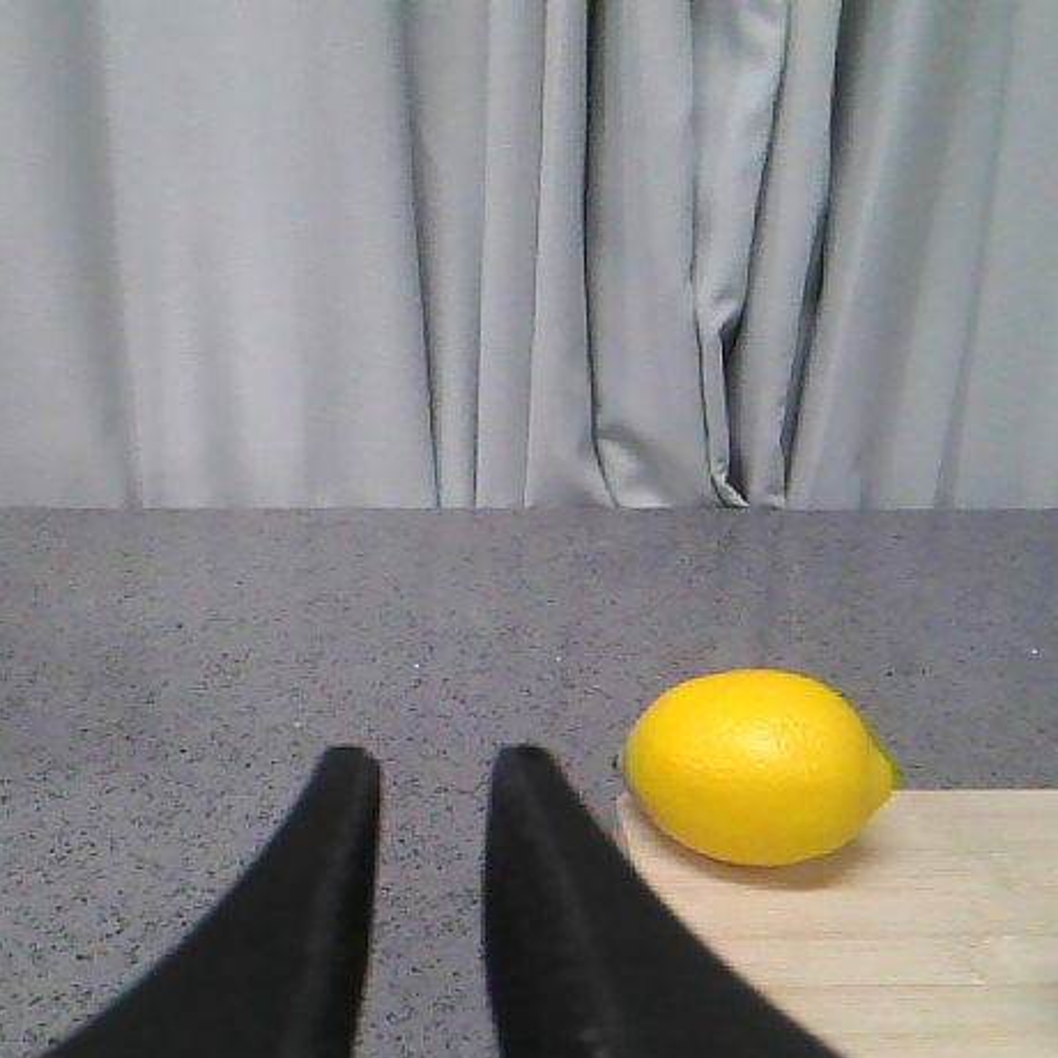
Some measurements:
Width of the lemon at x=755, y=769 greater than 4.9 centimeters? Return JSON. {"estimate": true}
